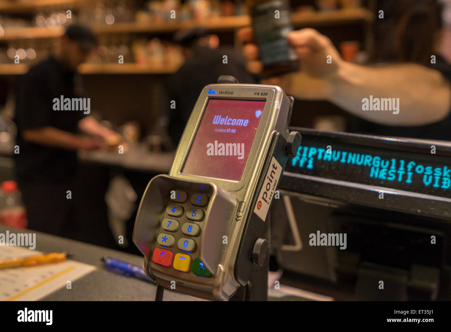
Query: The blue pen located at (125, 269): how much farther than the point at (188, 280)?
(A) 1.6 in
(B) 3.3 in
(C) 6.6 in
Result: C
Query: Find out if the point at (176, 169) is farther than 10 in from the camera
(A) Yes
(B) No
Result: A
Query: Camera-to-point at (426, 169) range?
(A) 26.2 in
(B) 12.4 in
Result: A
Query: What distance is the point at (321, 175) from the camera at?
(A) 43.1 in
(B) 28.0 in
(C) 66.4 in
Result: B
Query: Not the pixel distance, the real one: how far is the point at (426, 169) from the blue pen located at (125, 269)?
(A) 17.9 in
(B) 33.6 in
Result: A
